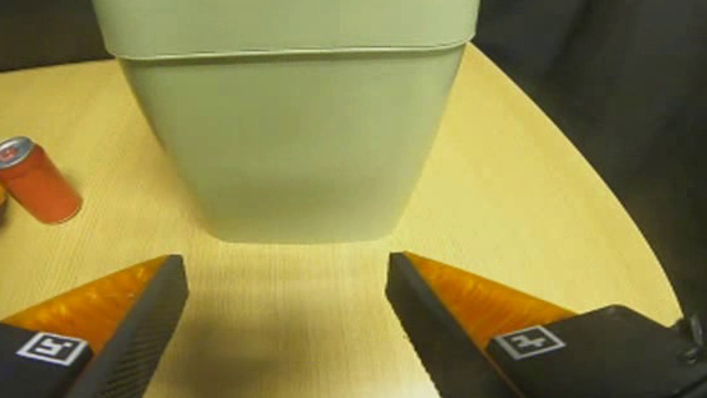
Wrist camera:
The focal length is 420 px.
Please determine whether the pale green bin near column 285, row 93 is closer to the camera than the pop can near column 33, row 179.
Yes.

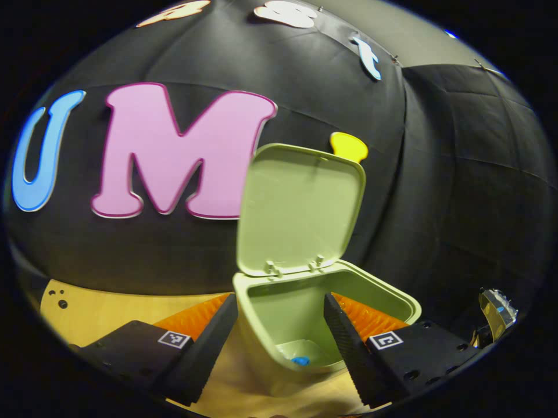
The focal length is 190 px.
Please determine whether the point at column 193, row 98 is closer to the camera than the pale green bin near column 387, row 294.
No.

